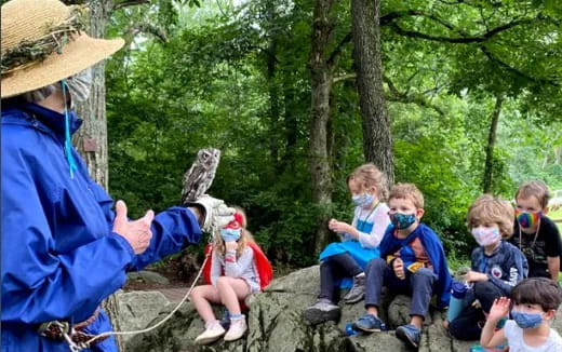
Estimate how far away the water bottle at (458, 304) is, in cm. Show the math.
Edge pixels: (460, 280), (451, 322)
Real size ≈ 29.6 cm
Apparent size = √((460 − 451)² + (322 − 280)²) = 43 px
Focal length ≈ 620 px
Depth = focal length × real size ÷ apparent size = 620 × 29.6 ÷ 43 = 426.8 cm
